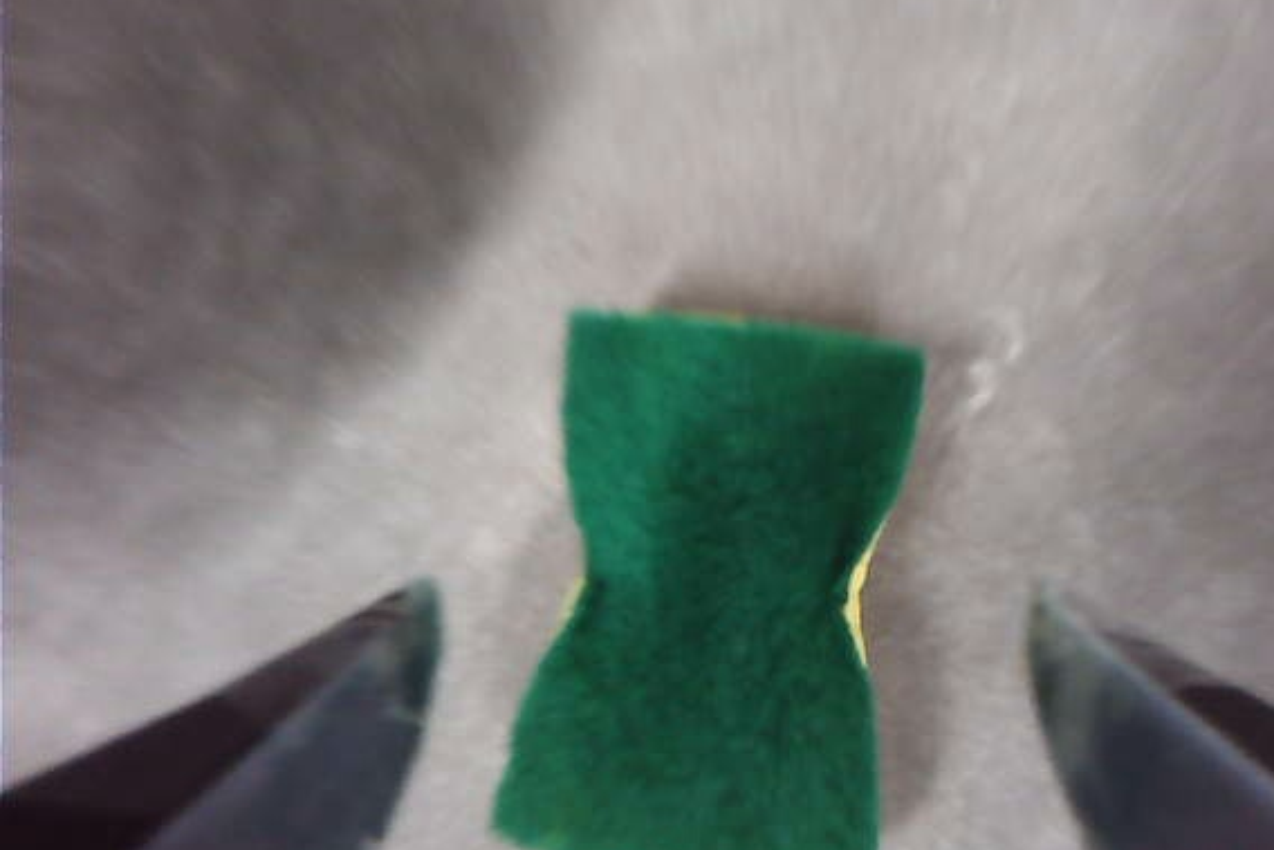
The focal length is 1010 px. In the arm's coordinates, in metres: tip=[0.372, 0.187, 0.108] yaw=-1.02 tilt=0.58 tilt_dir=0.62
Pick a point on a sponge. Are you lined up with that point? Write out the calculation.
Sponge: at (696, 736)
Spot straight below the gripper: (751, 642)
Gap right in the image ≈ -0.009 m
Gap up in the image ≈ -0.016 m
Image right, in the arm's axes = (cos(yaw), sin(yaw)) = (cos(-1.02), sin(-1.02)) = (0.523, -0.852)
Image up, in the arm's axes = (-sin(yaw), cos(yaw)) = (0.852, 0.523)
Move = gap right × image right + gap up × image up = -0.009 × (0.523, -0.852) + (-0.016) × (0.852, 0.523) = (-0.018, -0.001) m
New position = tip + move = (0.372, 0.187) + (-0.018, -0.001) = (0.354, 0.186) m
Distance to move = √((-0.018)² + (-0.001)²) = 0.018 m
Lined up (within 0.02 m)? 0.018 < 0.02, so yes
